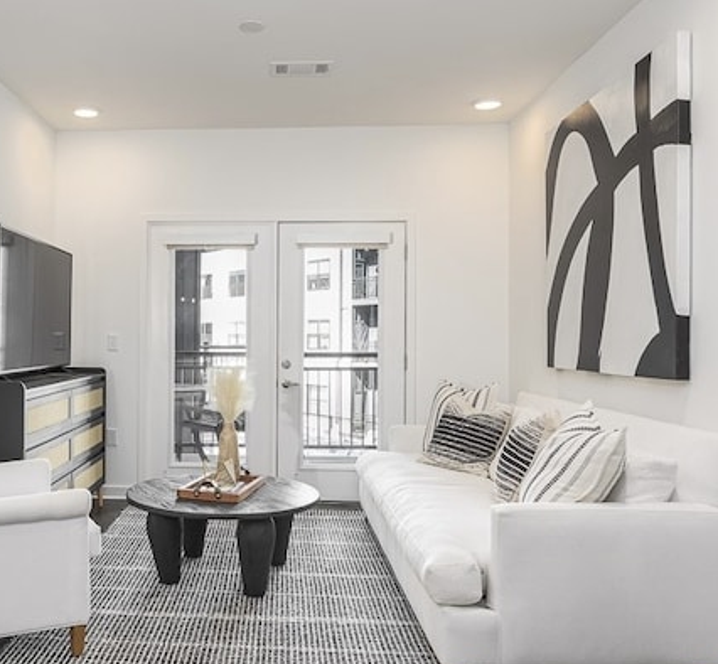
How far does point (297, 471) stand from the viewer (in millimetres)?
5074

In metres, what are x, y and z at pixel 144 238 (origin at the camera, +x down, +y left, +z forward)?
(-0.64, 1.47, 5.02)

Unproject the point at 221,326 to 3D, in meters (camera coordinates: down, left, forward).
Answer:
(-0.04, 0.95, 5.07)

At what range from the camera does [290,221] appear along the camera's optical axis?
5.06 metres

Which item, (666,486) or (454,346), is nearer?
(666,486)

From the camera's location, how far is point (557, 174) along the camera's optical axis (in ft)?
13.3

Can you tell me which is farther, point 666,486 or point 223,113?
point 223,113

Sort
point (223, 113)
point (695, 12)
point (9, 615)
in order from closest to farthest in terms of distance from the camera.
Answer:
1. point (9, 615)
2. point (695, 12)
3. point (223, 113)

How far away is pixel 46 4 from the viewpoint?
10.3ft

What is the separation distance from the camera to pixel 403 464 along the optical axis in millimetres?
4045

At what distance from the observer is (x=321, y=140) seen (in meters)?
5.06

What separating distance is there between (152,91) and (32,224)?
3.83ft

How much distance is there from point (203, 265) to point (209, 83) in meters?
1.34

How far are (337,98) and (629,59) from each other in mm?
1711

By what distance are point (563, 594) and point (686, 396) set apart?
0.95m

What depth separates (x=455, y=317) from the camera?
509cm

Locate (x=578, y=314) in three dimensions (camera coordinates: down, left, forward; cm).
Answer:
(-9, -107, 375)

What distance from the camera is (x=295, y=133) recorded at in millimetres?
5055

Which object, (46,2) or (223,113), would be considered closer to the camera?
(46,2)

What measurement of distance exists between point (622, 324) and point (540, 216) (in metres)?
1.36

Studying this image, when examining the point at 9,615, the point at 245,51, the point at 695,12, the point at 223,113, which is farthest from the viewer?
the point at 223,113

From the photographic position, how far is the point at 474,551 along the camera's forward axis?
2544 millimetres

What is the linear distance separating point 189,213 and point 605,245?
2.78 m
